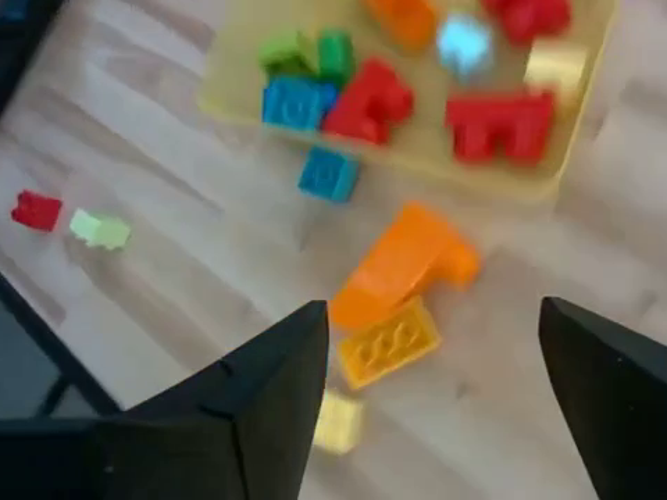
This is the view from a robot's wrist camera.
In top-left-origin pixel coordinates, is the y of the orange block at pixel column 403, row 264 minus the y of the blue block at pixel column 328, row 175 positive or negative?
A: negative
B: positive
=> B
Sweeping a ruler's edge top-to-bottom across the picture, which object does it meet first, the orange block at pixel column 403, row 264 or the yellow block at pixel column 391, row 340?
A: the yellow block
B: the orange block
=> B
